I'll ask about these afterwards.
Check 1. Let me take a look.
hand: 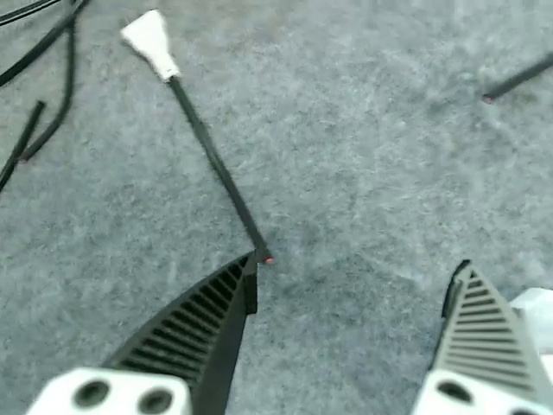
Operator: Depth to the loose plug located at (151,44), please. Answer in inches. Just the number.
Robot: 8.7
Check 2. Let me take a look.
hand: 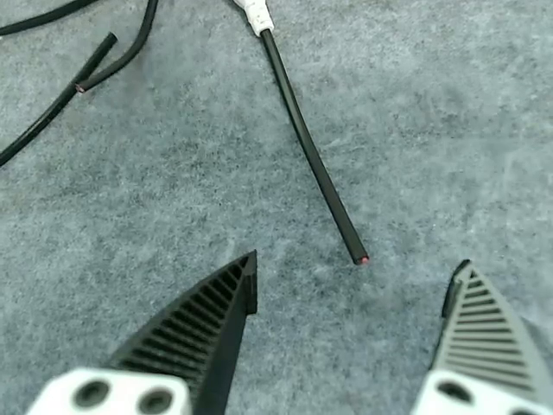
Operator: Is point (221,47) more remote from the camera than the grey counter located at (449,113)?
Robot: Yes
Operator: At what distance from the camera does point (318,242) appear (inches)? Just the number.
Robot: 6.4
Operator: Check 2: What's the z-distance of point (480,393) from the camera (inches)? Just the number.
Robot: 2.7
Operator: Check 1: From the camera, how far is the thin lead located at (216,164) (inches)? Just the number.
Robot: 8.3
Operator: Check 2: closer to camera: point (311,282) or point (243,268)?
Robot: point (243,268)
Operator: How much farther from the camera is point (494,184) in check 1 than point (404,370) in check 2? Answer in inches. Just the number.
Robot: 1.5
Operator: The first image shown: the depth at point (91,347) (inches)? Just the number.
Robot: 8.2
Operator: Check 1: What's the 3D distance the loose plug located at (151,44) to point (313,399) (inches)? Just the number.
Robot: 8.2
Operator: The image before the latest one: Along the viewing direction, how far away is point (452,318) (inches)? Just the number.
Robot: 3.7
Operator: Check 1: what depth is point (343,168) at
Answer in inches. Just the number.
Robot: 7.8
